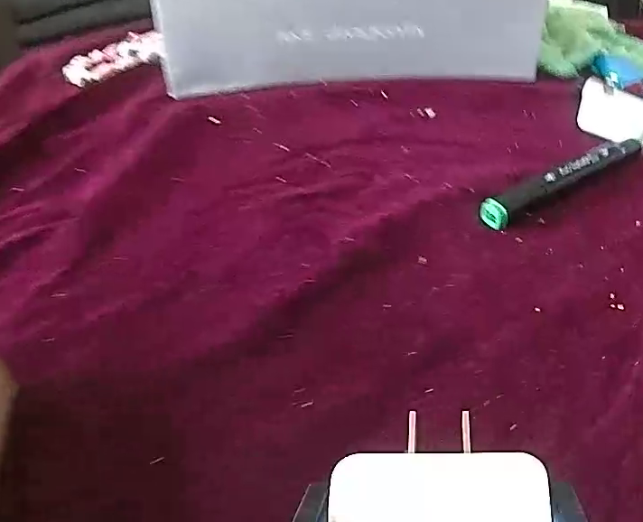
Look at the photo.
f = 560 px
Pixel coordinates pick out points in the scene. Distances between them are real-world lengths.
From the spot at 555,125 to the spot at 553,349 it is 20.6 cm.
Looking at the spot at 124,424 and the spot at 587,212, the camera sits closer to the spot at 124,424.
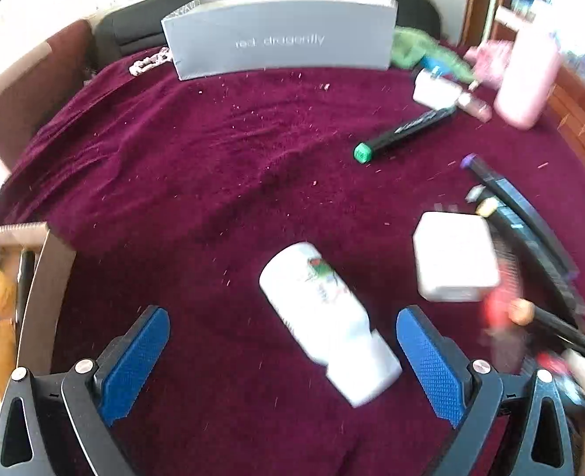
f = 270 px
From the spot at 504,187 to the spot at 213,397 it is 25.2 cm.
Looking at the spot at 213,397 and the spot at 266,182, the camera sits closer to the spot at 213,397.
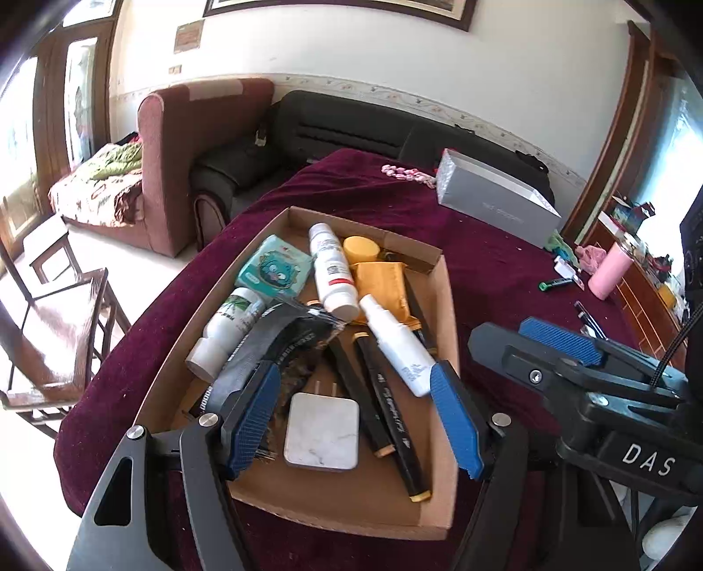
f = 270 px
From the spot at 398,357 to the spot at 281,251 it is 15.1 cm.
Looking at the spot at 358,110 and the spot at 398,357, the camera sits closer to the spot at 398,357.
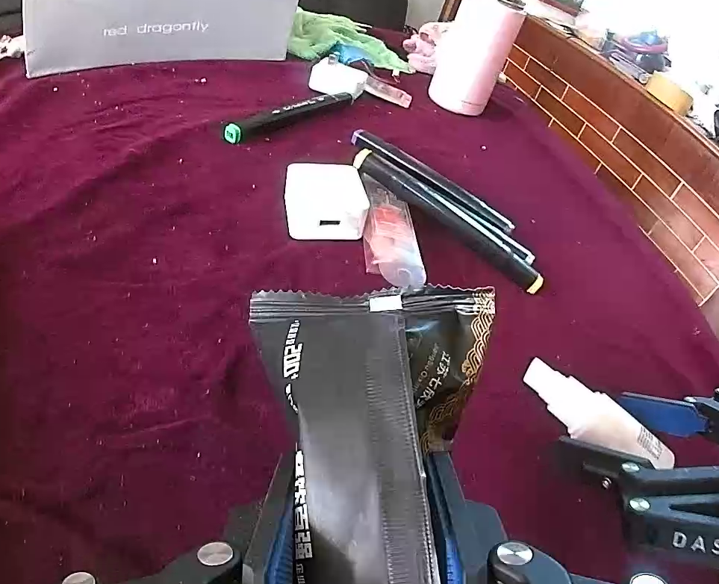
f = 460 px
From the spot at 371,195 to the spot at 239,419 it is 16.8 cm.
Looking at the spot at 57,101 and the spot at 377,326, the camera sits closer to the spot at 377,326.
